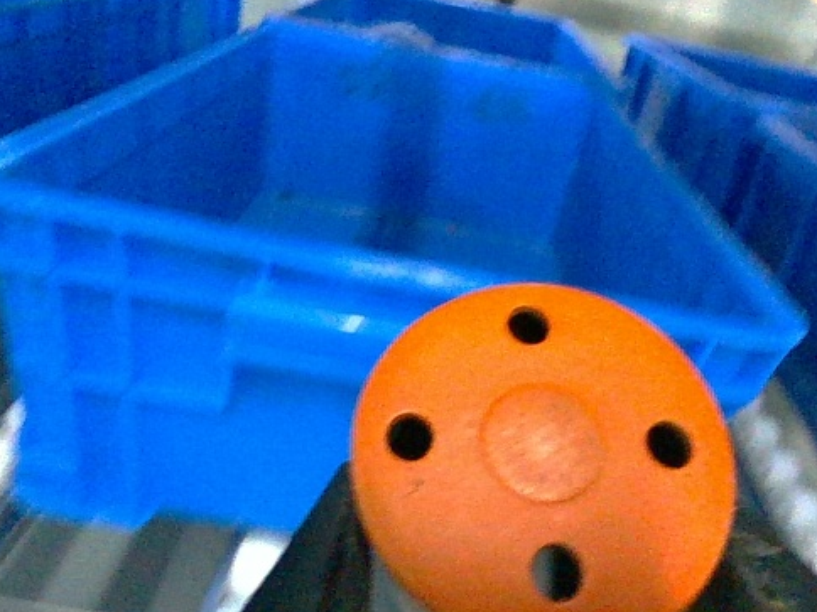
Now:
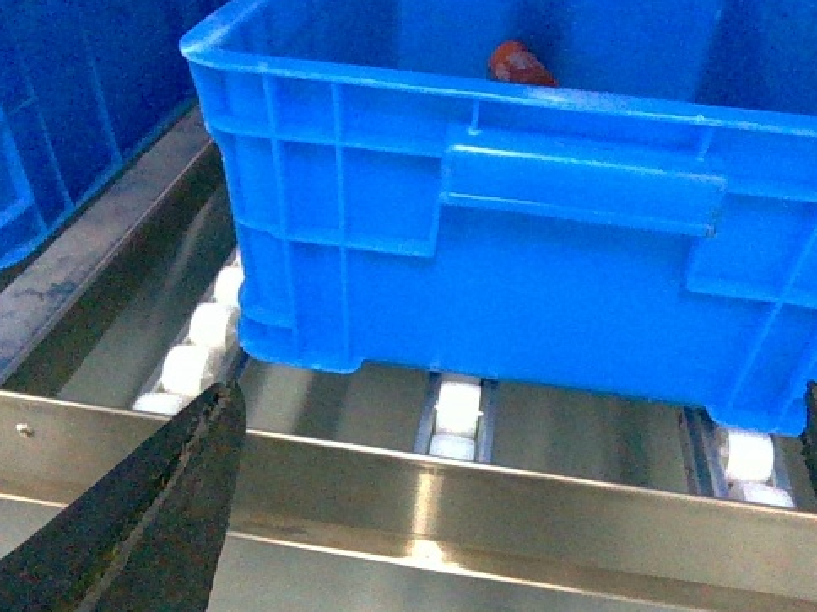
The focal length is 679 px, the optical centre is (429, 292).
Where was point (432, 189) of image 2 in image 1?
[222, 344]
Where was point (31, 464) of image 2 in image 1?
out of view
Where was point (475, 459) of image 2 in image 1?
out of view
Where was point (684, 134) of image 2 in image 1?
hidden
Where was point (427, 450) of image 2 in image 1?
out of view
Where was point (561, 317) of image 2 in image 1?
hidden
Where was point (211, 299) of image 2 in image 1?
out of view
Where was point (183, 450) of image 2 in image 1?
on the gripper
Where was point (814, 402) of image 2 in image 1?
on the gripper
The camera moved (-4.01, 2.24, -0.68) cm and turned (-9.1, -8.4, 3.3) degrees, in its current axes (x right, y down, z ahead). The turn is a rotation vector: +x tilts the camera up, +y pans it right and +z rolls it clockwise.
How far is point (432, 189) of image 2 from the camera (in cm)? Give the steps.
Same point in image 1: (222, 344)
Lens distortion: small
With the camera's turn undone = (222, 344) rotated by (9.1, 8.4, -3.3) degrees = (327, 245)
Disparity in x = 327 − 432 = -105 px
Pixels from centre = 327 − 429 = -102 px
Depth = (focal length × move right − pixels from centre × move ahead) / disparity = (679 × (-4.01) − (-102) × (-0.68)) / (-105) = (-2722.79 − 69.36) / (-105) = -2792.15 / (-105) = 26.6 cm
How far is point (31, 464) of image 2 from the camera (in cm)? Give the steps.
Same point in image 1: out of view, so can't triangulate
Estimated depth ≈ 32.2 cm
